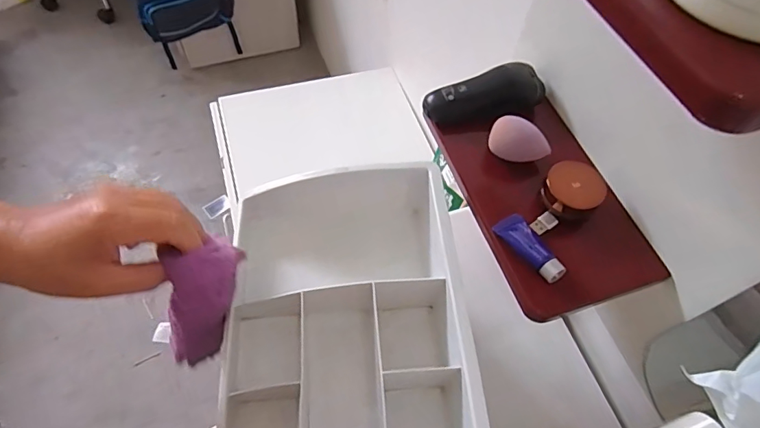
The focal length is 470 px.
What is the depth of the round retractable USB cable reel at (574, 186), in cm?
42.0
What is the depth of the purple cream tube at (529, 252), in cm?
39.7
